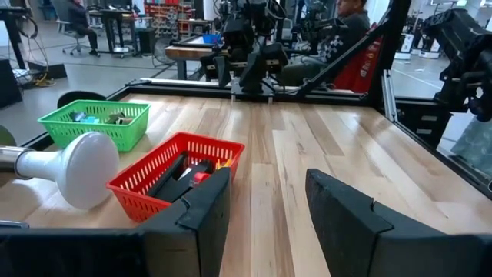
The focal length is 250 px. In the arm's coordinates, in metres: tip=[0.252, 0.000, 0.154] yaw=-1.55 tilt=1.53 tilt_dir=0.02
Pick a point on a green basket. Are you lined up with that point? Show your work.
Green basket: at (64, 129)
Spot straight below the gripper: below the image
Gap right in the image ≈ -0.315 m
Gap up in the image ≈ 0.296 m
Image right, in the arm's axes = (cos(yaw), sin(yaw)) = (cos(-1.55), sin(-1.55)) = (0.021, -1.000)
Image up, in the arm's axes = (-sin(yaw), cos(yaw)) = (1.000, 0.021)
Move = gap right · image right + gap up · image up = -0.315 · (0.021, -1.000) + 0.296 · (1.000, 0.021) = (0.289, 0.321) m
New position = tip + move = (0.252, 0.000) + (0.289, 0.321) = (0.541, 0.321) m
Distance to move = √(0.289² + 0.321²) = 0.432 m
Lined up (within 0.02 m)? 0.432 ≥ 0.02, so no
